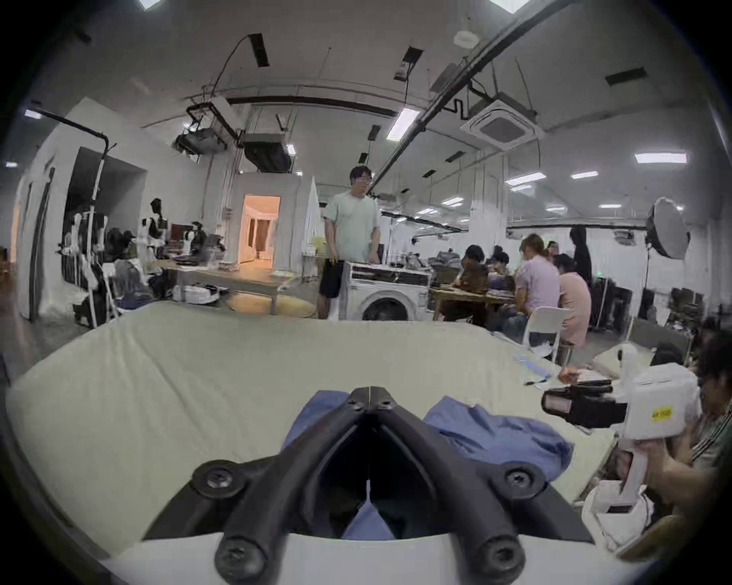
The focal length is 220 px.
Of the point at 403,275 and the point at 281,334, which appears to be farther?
the point at 403,275

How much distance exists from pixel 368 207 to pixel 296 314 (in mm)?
1183

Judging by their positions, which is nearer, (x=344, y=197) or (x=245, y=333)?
(x=245, y=333)

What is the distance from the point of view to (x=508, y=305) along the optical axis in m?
1.652

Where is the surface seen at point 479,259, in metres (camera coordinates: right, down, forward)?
(1.196, -0.358, 2.086)

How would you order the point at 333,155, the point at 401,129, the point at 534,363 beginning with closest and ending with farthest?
1. the point at 534,363
2. the point at 401,129
3. the point at 333,155

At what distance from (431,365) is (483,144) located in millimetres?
7711

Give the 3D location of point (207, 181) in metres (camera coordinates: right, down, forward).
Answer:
(-4.272, -3.018, 4.291)

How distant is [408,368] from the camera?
0.672 meters

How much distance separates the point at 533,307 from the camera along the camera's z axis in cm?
122.7

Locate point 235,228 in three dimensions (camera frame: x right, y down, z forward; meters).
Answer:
(-3.752, -1.860, 5.306)

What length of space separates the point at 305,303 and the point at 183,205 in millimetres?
4835

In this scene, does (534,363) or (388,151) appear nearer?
(534,363)

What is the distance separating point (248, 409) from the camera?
372mm

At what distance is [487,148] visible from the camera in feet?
17.501

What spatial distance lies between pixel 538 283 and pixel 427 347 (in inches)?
41.31

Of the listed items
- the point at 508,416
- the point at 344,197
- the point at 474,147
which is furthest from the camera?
the point at 474,147

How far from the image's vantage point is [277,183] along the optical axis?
17.681 ft

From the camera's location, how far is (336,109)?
15.726ft

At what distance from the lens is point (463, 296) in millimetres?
1587

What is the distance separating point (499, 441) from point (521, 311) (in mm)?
1373

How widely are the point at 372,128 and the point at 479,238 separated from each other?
16.261ft

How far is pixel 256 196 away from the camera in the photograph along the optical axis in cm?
534.4
